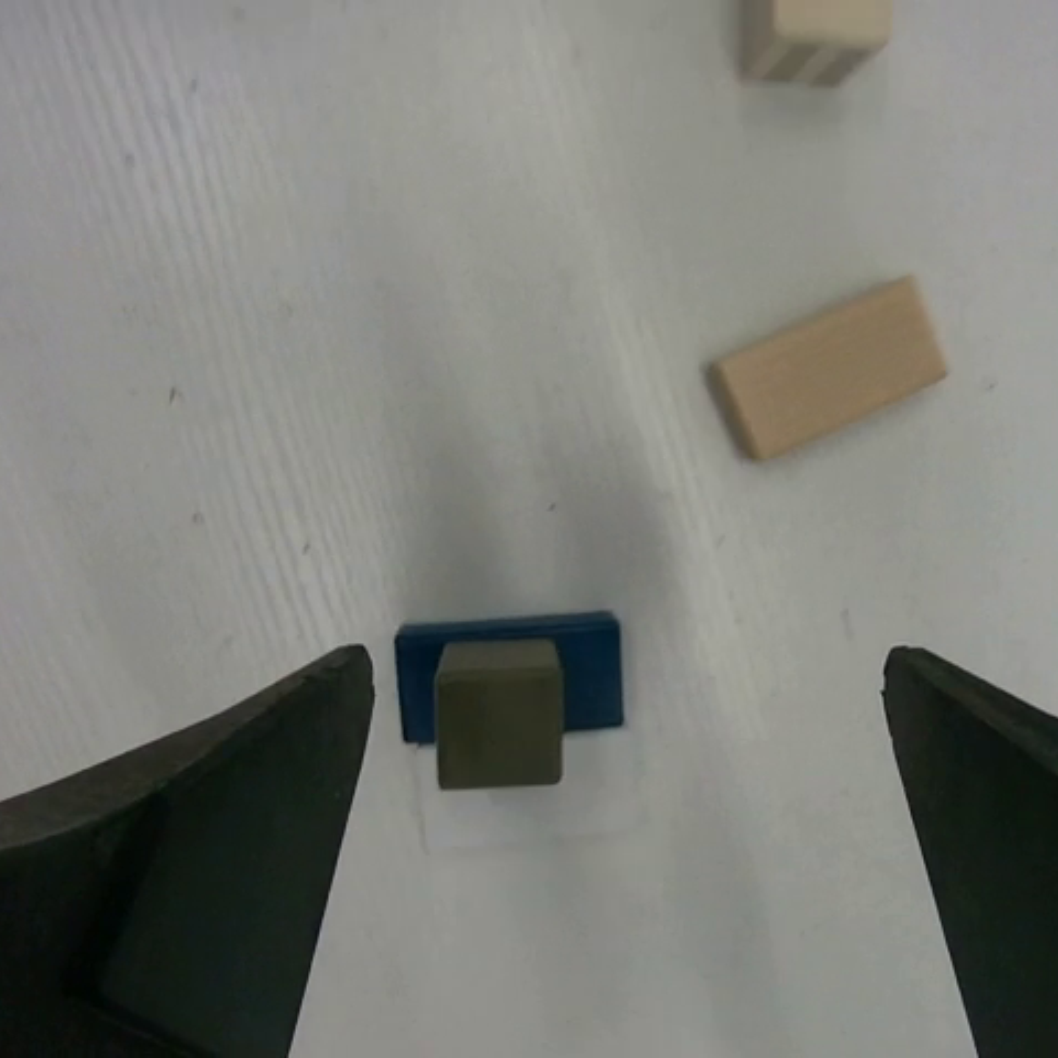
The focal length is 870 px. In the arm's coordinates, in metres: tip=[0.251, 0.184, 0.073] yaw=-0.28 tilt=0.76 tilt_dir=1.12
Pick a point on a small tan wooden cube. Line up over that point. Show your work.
Small tan wooden cube: at (501, 715)
Where the gripper would land: (589, 566)
Gap right in the image ~ -0.025 m
Gap up in the image ~ -0.027 m
Image right, in the arm's axes = (cos(yaw), sin(yaw)) = (cos(-0.28), sin(-0.28)) = (0.961, -0.276)
Image up, in the arm's axes = (-sin(yaw), cos(yaw)) = (0.276, 0.961)
Move = gap right * image right + gap up * image up = -0.025 * (0.961, -0.276) + (-0.027) * (0.276, 0.961) = (-0.031, -0.019) m
New position = tip + move = (0.251, 0.184) + (-0.031, -0.019) = (0.220, 0.165) m
Distance to move = sqrt((-0.031)**2 + (-0.019)**2) = 0.036 m
Lined up before the move (within 0.02 m)? 0.036 >= 0.02, so no
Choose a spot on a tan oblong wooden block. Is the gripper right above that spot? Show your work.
Tan oblong wooden block: at (829, 366)
Where the gripper would land: (589, 566)
Gap right in the image ~ 0.062 m
Gap up in the image ~ 0.052 m
Image right, in the arm's axes = (cos(yaw), sin(yaw)) = (cos(-0.28), sin(-0.28)) = (0.961, -0.276)
Image up, in the arm's axes = (-sin(yaw), cos(yaw)) = (0.276, 0.961)
Move = gap right * image right + gap up * image up = 0.062 * (0.961, -0.276) + 0.052 * (0.276, 0.961) = (0.074, 0.033) m
New position = tip + move = (0.251, 0.184) + (0.074, 0.033) = (0.325, 0.217) m
Distance to move = sqrt(0.074**2 + 0.033**2) = 0.081 m
Lined up (within 0.02 m)? 0.081 >= 0.02, so no
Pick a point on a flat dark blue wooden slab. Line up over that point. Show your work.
Flat dark blue wooden slab: at (585, 657)
Where the gripper would land: (589, 566)
Gap right in the image ~ -0.003 m
Gap up in the image ~ -0.023 m
Image right, in the arm's axes = (cos(yaw), sin(yaw)) = (cos(-0.28), sin(-0.28)) = (0.961, -0.276)
Image up, in the arm's axes = (-sin(yaw), cos(yaw)) = (0.276, 0.961)
Move = gap right * image right + gap up * image up = -0.003 * (0.961, -0.276) + (-0.023) * (0.276, 0.961) = (-0.009, -0.021) m
New position = tip + move = (0.251, 0.184) + (-0.009, -0.021) = (0.242, 0.163) m
Distance to move = sqrt((-0.009)**2 + (-0.021)**2) = 0.023 m
Lined up before the move (within 0.02 m)? 0.023 >= 0.02, so no
